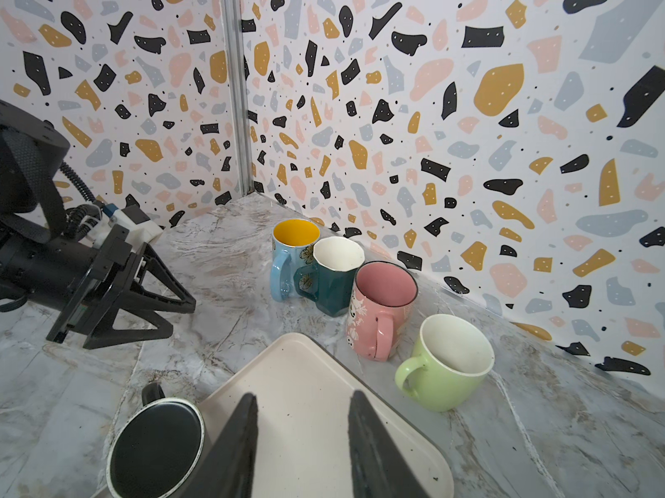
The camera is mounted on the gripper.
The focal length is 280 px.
Measure longest side of the mug at (444,389).
Answer: roughly 11.7 cm
